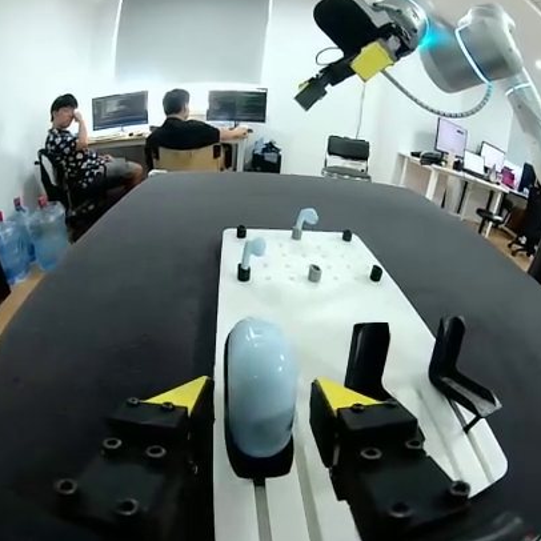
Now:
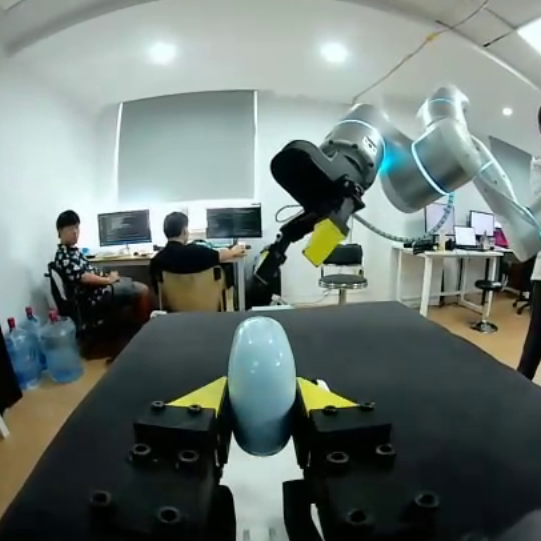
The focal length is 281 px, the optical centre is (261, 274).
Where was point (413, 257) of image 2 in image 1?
[419, 168]
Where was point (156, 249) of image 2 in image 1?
[153, 129]
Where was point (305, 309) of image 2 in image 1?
[319, 178]
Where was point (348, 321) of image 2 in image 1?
[365, 195]
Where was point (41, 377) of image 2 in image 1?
[30, 269]
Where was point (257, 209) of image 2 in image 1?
[263, 94]
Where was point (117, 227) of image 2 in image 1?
[113, 109]
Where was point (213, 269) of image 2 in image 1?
[213, 147]
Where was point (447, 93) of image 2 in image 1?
[493, 7]
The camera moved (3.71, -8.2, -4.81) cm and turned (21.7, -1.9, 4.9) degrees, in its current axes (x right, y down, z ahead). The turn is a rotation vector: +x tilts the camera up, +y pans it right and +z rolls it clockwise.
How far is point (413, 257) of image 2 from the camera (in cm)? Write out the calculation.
In image 1: (419, 168)
Lens distortion: too large to triangulate
Depth ≈ 267.8 cm
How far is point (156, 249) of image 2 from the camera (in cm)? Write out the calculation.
In image 1: (153, 129)
Lens distortion: too large to triangulate
Depth ≈ 244.9 cm
